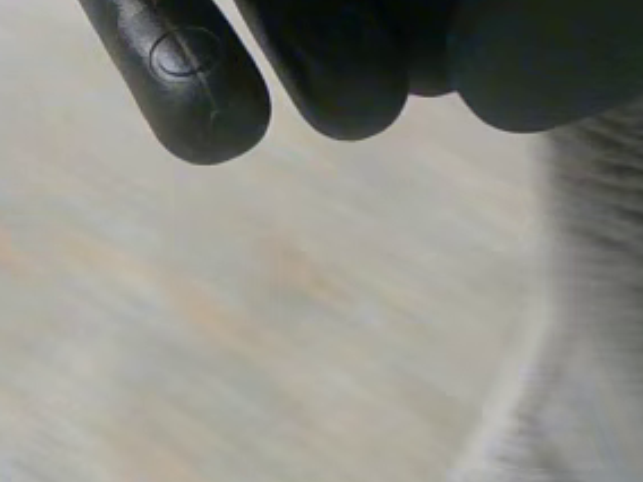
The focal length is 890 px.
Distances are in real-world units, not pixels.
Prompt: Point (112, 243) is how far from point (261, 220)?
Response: 100 mm

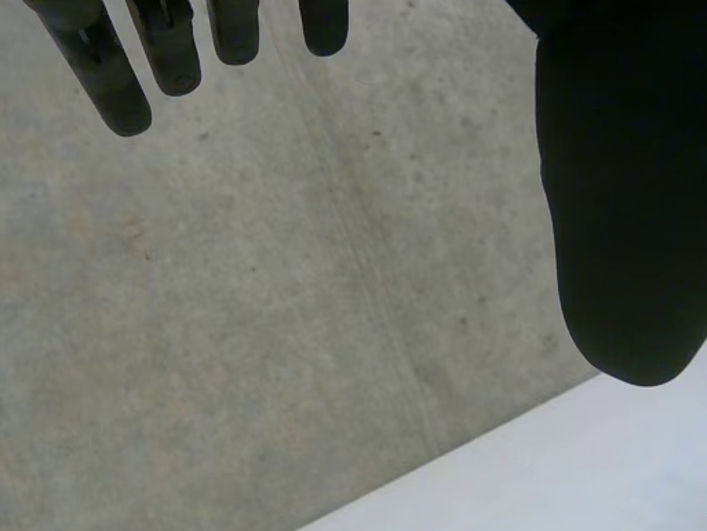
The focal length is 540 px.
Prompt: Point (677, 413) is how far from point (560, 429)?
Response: 133 mm

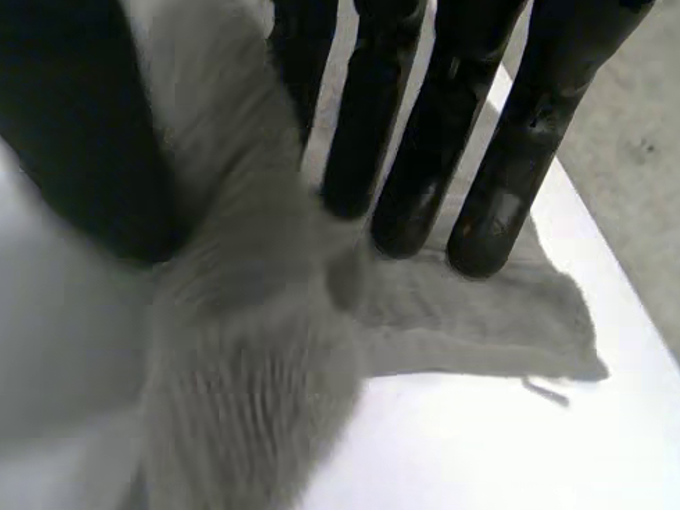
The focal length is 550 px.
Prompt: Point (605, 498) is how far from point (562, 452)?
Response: 52 mm

